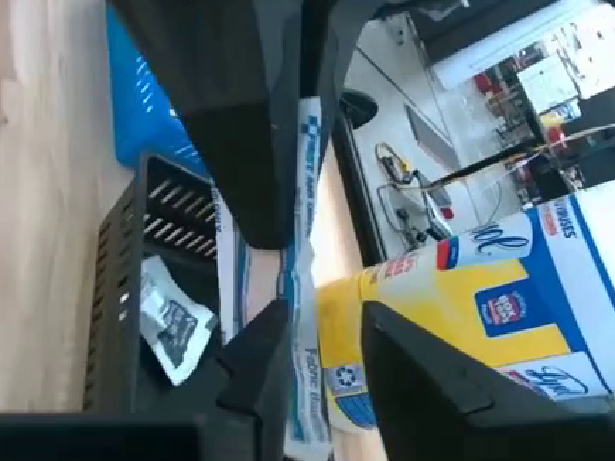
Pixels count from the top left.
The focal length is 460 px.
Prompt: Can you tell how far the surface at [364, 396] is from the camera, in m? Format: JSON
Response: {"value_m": 0.280}

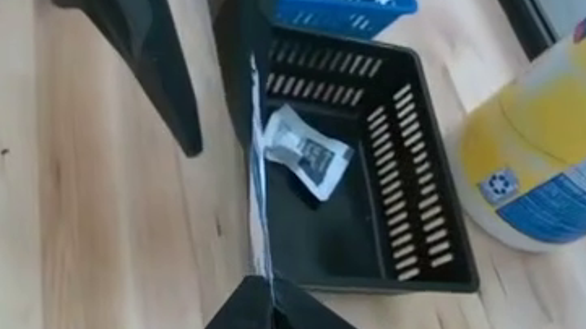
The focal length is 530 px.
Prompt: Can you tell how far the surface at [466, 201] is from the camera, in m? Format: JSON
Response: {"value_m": 0.360}

